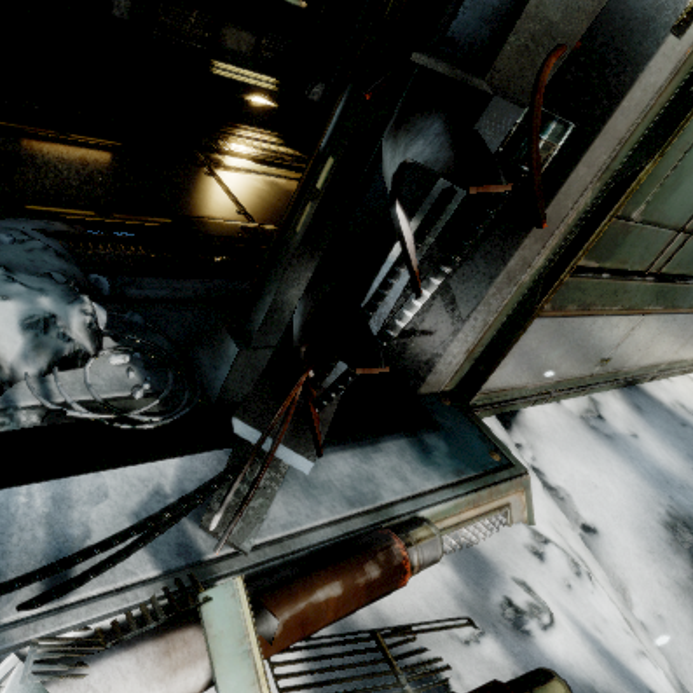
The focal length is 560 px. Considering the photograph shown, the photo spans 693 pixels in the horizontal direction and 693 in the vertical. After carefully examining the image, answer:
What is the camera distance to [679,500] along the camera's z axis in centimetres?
517

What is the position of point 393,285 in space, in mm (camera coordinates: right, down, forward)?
(146, -210, 1867)

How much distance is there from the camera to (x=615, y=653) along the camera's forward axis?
3.42m

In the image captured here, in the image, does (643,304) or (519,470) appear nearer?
(519,470)

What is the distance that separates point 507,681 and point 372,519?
862mm

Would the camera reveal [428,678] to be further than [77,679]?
Yes

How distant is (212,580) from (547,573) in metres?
2.20

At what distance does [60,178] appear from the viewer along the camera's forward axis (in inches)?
198

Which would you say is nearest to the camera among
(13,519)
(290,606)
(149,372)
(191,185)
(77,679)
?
(77,679)

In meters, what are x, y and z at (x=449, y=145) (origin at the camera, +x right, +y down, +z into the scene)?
(0.27, -0.54, 1.48)

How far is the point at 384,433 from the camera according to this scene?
361 cm

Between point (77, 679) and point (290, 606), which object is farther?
point (290, 606)

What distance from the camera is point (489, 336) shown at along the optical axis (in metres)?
4.09

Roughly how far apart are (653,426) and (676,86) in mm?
3890

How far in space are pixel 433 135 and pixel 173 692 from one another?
2027 millimetres

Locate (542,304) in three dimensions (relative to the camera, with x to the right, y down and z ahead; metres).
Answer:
(1.26, -0.30, 3.88)

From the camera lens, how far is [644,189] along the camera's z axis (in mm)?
3478

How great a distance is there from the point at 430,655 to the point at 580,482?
2431mm

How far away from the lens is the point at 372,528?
9.79 ft

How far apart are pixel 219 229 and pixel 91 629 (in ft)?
14.0

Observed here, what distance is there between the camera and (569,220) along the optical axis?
3.56m

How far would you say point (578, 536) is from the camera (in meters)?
4.41

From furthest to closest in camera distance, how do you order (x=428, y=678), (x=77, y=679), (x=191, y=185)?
(x=191, y=185), (x=428, y=678), (x=77, y=679)
